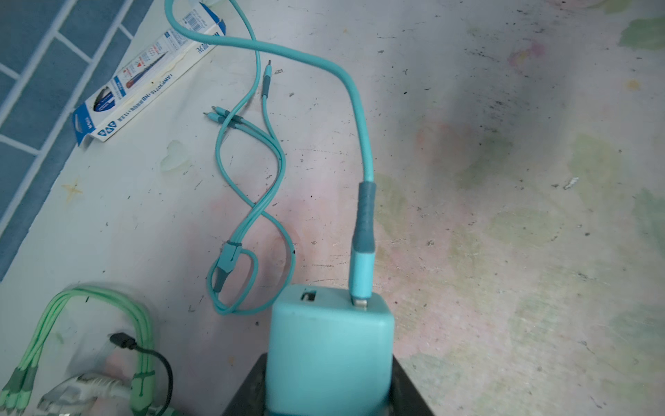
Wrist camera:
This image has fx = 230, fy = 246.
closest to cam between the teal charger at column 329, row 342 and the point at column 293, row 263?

the teal charger at column 329, row 342

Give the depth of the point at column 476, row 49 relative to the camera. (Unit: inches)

7.7 in

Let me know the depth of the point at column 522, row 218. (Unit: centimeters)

16.0 cm

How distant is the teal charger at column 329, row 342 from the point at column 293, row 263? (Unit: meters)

0.120 m

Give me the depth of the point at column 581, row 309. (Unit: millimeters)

143 mm

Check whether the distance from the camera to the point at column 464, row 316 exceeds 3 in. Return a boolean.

true

